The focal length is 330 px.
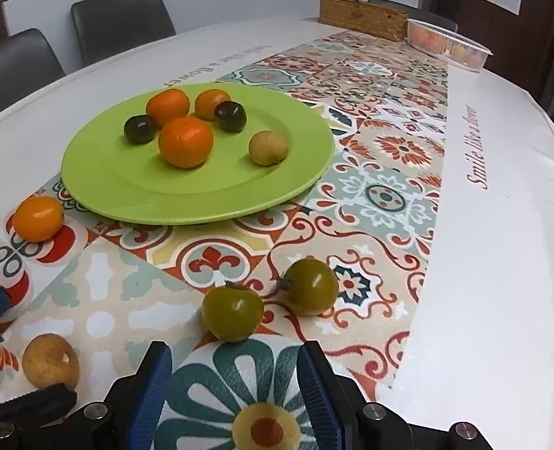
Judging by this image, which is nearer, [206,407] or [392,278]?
[206,407]

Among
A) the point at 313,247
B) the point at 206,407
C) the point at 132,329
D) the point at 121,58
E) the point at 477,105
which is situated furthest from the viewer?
the point at 121,58

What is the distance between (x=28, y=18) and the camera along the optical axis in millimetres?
626

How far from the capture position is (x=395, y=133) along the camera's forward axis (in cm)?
32.4

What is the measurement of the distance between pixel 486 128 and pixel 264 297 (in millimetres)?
434

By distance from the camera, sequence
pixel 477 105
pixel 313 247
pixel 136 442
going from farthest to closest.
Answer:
pixel 477 105
pixel 313 247
pixel 136 442

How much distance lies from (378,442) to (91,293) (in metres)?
0.161

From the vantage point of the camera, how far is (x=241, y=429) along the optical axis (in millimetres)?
118

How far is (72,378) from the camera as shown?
112mm

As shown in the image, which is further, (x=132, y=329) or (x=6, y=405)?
(x=132, y=329)

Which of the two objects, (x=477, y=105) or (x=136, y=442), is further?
(x=477, y=105)

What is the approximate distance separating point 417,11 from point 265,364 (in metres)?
1.301

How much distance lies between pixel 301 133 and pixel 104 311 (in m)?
0.202

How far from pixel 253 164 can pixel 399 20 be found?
33.11 inches

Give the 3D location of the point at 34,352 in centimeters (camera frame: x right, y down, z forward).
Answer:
(-10.5, 5.4, 10.5)

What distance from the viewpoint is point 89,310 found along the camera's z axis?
0.151 meters

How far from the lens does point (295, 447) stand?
0.374ft

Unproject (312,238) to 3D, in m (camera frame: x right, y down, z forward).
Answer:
(0.022, 0.008, 0.202)

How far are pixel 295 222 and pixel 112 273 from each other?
0.117m

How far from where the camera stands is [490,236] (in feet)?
0.735

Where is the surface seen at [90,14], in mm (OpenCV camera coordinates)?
(-563, -709, 772)

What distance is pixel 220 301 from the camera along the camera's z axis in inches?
5.46

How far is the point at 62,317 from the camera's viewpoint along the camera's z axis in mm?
145
